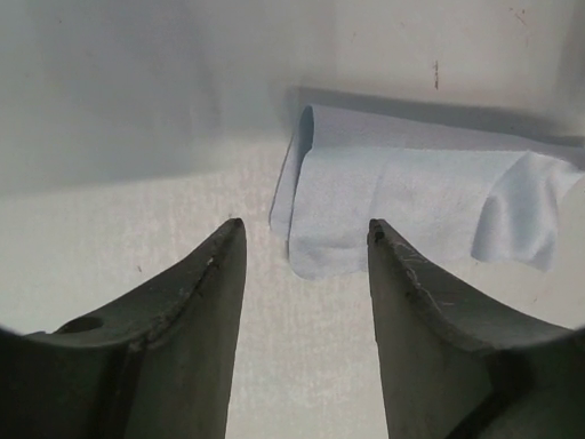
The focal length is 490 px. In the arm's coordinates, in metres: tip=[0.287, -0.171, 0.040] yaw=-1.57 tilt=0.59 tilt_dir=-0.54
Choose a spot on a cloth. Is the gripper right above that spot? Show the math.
Cloth: at (467, 188)
Spot straight below the gripper: (277, 189)
Gap right in the image: about 0.083 m
Gap up in the image: about -0.011 m
Image right, in the arm's axes = (cos(yaw), sin(yaw)) = (cos(-1.57), sin(-1.57)) = (0.001, -1.000)
Image up, in the arm's axes = (-sin(yaw), cos(yaw)) = (1.000, 0.001)
Move = gap right * image right + gap up * image up = 0.083 * (0.001, -1.000) + (-0.011) * (1.000, 0.001) = (-0.011, -0.083) m
New position = tip + move = (0.287, -0.171) + (-0.011, -0.083) = (0.276, -0.254) m
Distance to move = sqrt((-0.011)^2 + (-0.083)^2) = 0.084 m
Lined up (within 0.02 m)? 0.084 >= 0.02, so no
